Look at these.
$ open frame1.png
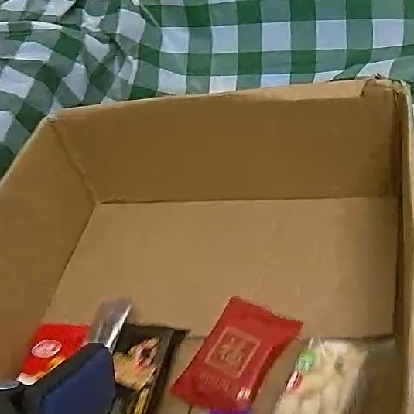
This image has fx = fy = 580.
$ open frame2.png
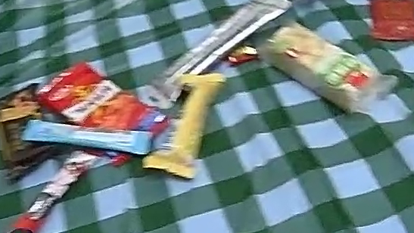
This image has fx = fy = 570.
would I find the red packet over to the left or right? right
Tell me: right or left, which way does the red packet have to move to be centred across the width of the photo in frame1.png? right
